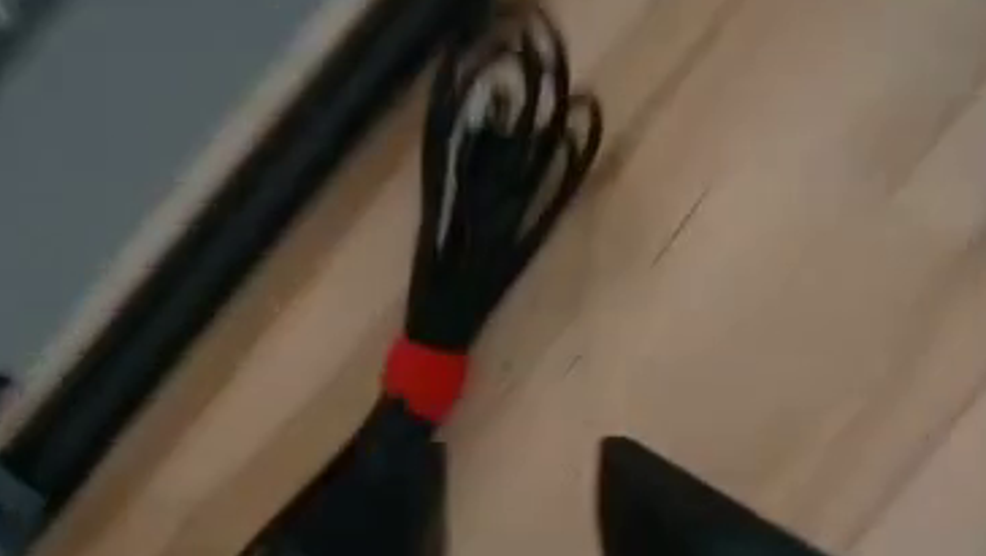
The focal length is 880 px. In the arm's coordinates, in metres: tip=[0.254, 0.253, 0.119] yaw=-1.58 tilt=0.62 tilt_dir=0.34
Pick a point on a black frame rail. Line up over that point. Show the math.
Black frame rail: pixel (264, 188)
Going straight down, the gripper lands at: (616, 513)
Gap right in the image ≈ -0.094 m
Gap up in the image ≈ 0.092 m
Image right, in the arm's axes = (cos(yaw), sin(yaw)) = (cos(-1.58), sin(-1.58)) = (-0.009, -1.000)
Image up, in the arm's axes = (-sin(yaw), cos(yaw)) = (1.000, -0.009)
Move = gap right * image right + gap up * image up = -0.094 * (-0.009, -1.000) + 0.092 * (1.000, -0.009) = (0.093, 0.093) m
Target = tip + move = (0.254, 0.253) + (0.093, 0.093) = (0.347, 0.346) m
Distance to move = sqrt(0.093^2 + 0.093^2) = 0.132 m
Lined up already (within 0.02 m)? 0.132 >= 0.02, so no
